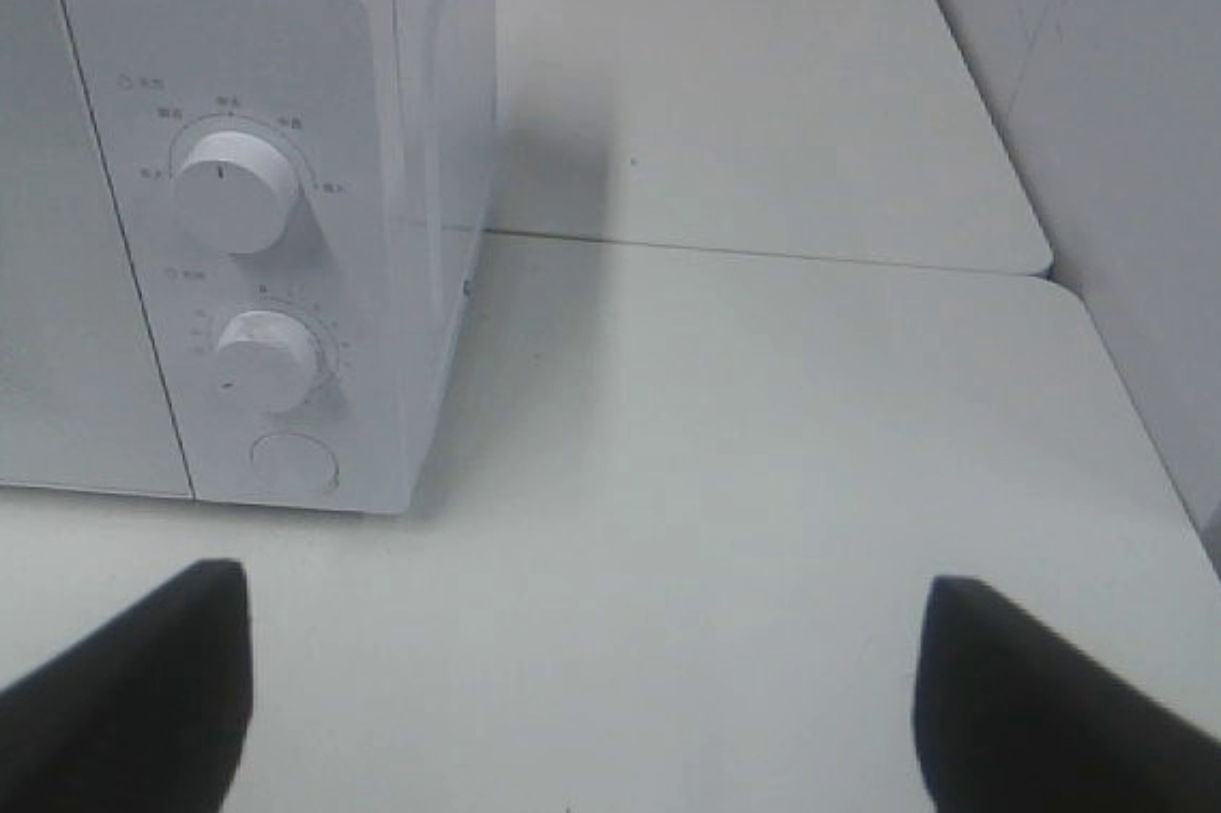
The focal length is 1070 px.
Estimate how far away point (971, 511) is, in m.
0.51
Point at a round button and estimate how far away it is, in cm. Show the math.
Pixel: (237, 189)
Edge pixels: (208, 246), (261, 140)
Size in the image = sqrt((261 - 208)**2 + (246 - 140)**2) = 119 px
Actual size ~ 4.0 cm
Depth = focal length * actual size / size in the image = 1070 * 4.0 / 119 = 36.0 cm
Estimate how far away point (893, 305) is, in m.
0.63
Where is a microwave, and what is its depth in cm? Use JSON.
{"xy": [202, 112], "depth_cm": 34.2}
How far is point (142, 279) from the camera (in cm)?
38.8
